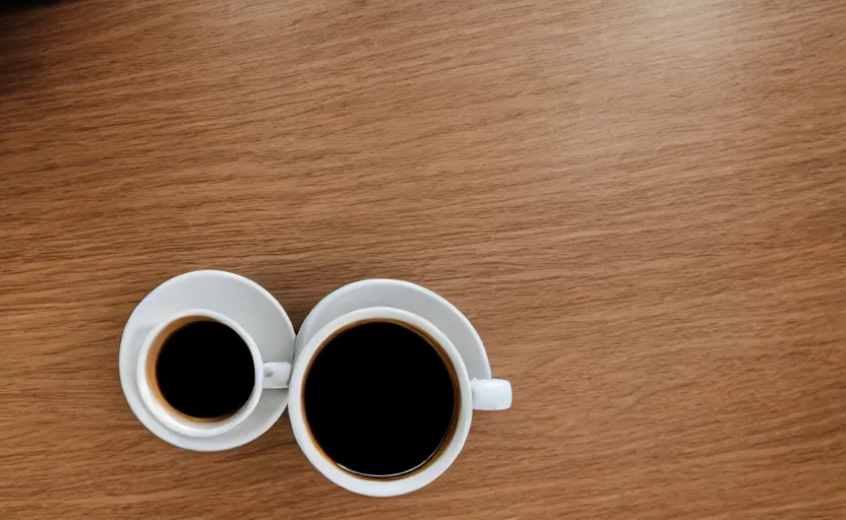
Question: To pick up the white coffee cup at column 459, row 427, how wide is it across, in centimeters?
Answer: Approximately 10.1 centimeters

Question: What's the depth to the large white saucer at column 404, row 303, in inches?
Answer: Approximately 21.8 inches

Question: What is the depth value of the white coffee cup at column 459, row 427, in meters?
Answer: Approximately 0.508 meters

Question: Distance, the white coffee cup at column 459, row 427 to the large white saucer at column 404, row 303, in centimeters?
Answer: Approximately 8.6 centimeters

